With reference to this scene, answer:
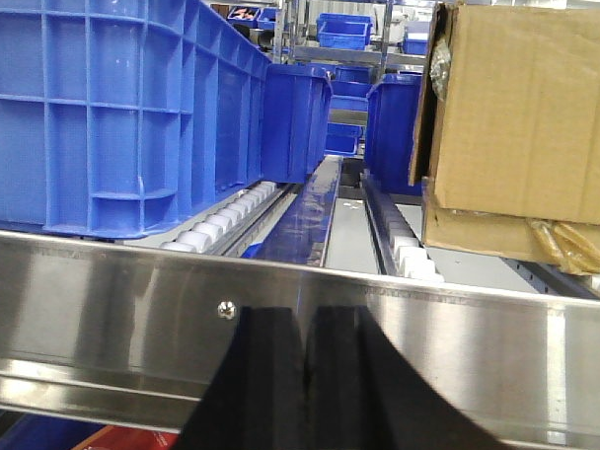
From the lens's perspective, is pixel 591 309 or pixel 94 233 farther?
pixel 94 233

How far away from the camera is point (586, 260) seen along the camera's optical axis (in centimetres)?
38.3

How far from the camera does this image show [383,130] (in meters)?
0.703

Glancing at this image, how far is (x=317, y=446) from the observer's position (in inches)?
2.83

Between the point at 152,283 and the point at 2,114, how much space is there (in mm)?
169

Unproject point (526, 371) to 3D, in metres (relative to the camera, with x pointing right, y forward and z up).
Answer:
(0.102, 0.223, -0.066)

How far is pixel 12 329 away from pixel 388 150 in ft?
1.834

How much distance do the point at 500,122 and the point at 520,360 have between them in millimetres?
219

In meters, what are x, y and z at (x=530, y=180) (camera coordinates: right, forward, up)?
(0.181, 0.385, 0.035)

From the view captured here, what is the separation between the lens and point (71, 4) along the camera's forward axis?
11.19 inches

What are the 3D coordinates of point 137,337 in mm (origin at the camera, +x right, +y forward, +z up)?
(-79, 241, -54)

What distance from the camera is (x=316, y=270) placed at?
23.3cm

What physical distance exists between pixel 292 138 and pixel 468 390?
0.522 m

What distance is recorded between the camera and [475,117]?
0.384 m

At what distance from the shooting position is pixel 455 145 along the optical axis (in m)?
0.391

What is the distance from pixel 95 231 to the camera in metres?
0.313

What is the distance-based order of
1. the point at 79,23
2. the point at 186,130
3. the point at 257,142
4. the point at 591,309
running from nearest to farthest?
the point at 591,309 < the point at 79,23 < the point at 186,130 < the point at 257,142

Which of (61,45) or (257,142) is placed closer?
(61,45)

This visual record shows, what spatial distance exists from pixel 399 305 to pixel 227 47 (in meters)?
0.327

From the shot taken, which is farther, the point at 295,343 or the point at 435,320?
the point at 435,320

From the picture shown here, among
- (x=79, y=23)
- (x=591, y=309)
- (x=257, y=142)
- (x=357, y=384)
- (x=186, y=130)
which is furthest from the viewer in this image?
(x=257, y=142)

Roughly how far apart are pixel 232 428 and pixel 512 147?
14.45 inches

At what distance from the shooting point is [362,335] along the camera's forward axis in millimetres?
101
